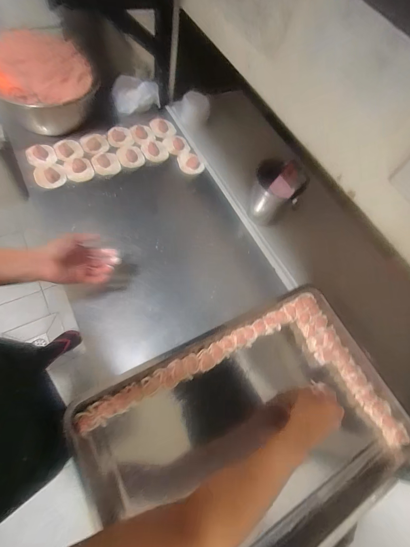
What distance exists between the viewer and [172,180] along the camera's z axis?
2.619ft

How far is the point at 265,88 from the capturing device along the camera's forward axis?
61.9 centimetres

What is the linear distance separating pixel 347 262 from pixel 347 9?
58.0 centimetres

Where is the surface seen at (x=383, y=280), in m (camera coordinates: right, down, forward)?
(0.508, 0.019, 0.792)

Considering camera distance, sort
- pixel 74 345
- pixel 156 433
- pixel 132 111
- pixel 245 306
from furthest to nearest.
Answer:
pixel 74 345
pixel 156 433
pixel 132 111
pixel 245 306

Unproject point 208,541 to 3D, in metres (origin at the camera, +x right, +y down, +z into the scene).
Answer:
(0.004, 0.277, 0.288)

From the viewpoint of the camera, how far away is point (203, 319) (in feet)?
2.063

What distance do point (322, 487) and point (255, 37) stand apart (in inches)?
34.78

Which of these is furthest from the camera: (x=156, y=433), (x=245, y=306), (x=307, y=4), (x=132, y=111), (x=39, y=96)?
(x=156, y=433)

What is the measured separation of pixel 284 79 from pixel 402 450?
78.7 centimetres

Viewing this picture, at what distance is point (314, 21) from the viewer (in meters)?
0.451

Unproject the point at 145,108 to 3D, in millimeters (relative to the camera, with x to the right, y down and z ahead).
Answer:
(-192, -530, 894)

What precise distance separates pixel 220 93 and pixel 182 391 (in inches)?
43.03

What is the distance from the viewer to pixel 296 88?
576 millimetres

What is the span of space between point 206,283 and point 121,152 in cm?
47.6

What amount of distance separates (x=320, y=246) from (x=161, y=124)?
0.636m

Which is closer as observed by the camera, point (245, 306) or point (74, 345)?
point (245, 306)

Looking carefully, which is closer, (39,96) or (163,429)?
(39,96)

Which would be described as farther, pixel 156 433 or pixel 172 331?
pixel 156 433

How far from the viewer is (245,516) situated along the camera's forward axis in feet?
1.199

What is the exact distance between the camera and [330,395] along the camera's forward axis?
0.518m

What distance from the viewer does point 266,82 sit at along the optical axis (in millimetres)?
604

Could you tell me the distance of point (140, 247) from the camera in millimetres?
691
